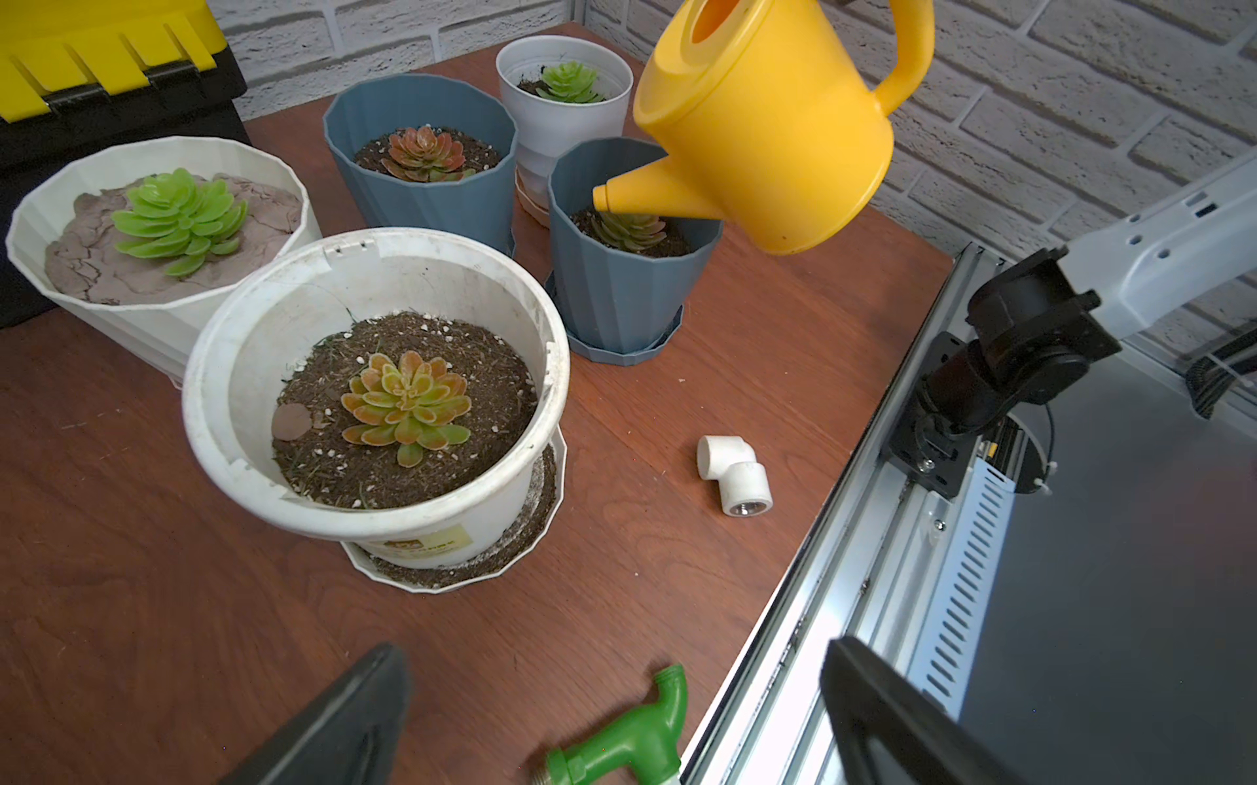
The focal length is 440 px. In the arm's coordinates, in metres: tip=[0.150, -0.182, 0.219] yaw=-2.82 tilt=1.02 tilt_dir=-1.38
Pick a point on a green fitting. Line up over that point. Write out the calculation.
Green fitting: pixel (635, 742)
Going straight down, the gripper lands at: (551, 677)
Error right in the image ≈ 0.048 m
Error up in the image ≈ -0.031 m
Image right, in the arm's axes = (cos(yaw), sin(yaw)) = (cos(-2.82), sin(-2.82)) = (-0.949, -0.316)
Image up, in the arm's axes = (-sin(yaw), cos(yaw)) = (0.316, -0.949)
Move = error right × image right + error up × image up = 0.048 × (-0.949, -0.316) + (-0.031) × (0.316, -0.949) = (-0.055, 0.014) m
Goal = tip + move = (0.150, -0.182) + (-0.055, 0.014) = (0.095, -0.168) m
Distance to move = √((-0.055)² + 0.014²) = 0.057 m
Already lined up (within 0.02 m)? 0.057 ≥ 0.02, so no
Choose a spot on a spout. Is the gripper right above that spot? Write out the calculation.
Spout: pixel (656, 189)
Going straight down, the gripper lands at: (551, 677)
Error right in the image ≈ 0.035 m
Error up in the image ≈ 0.234 m
Image right, in the arm's axes = (cos(yaw), sin(yaw)) = (cos(-2.82), sin(-2.82)) = (-0.949, -0.316)
Image up, in the arm's axes = (-sin(yaw), cos(yaw)) = (0.316, -0.949)
Move = error right × image right + error up × image up = 0.035 × (-0.949, -0.316) + 0.234 × (0.316, -0.949) = (0.041, -0.233) m
Goal = tip + move = (0.150, -0.182) + (0.041, -0.233) = (0.191, -0.415) m
Distance to move = √(0.041² + (-0.233)²) = 0.237 m
Lined up (within 0.02 m)? 0.237 ≥ 0.02, so no
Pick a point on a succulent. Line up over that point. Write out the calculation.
Succulent: pixel (185, 219)
Going straight down, the gripper lands at: (551, 677)
Error right in the image ≈ -0.232 m
Error up in the image ≈ 0.213 m
Image right, in the arm's axes = (cos(yaw), sin(yaw)) = (cos(-2.82), sin(-2.82)) = (-0.949, -0.316)
Image up, in the arm's axes = (-sin(yaw), cos(yaw)) = (0.316, -0.949)
Move = error right × image right + error up × image up = -0.232 × (-0.949, -0.316) + 0.213 × (0.316, -0.949) = (0.287, -0.129) m
Goal = tip + move = (0.150, -0.182) + (0.287, -0.129) = (0.437, -0.311) m
Distance to move = √(0.287² + (-0.129)²) = 0.315 m
Already lined up (within 0.02 m)? 0.315 ≥ 0.02, so no
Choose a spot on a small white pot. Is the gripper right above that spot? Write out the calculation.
Small white pot: pixel (154, 331)
Going straight down, the gripper lands at: (551, 677)
Error right in the image ≈ -0.228 m
Error up in the image ≈ 0.149 m
Image right, in the arm's axes = (cos(yaw), sin(yaw)) = (cos(-2.82), sin(-2.82)) = (-0.949, -0.316)
Image up, in the arm's axes = (-sin(yaw), cos(yaw)) = (0.316, -0.949)
Move = error right × image right + error up × image up = -0.228 × (-0.949, -0.316) + 0.149 × (0.316, -0.949) = (0.263, -0.069) m
Goal = tip + move = (0.150, -0.182) + (0.263, -0.069) = (0.413, -0.251) m
Distance to move = √(0.263² + (-0.069)²) = 0.272 m
Lined up (within 0.02 m)? 0.272 ≥ 0.02, so no
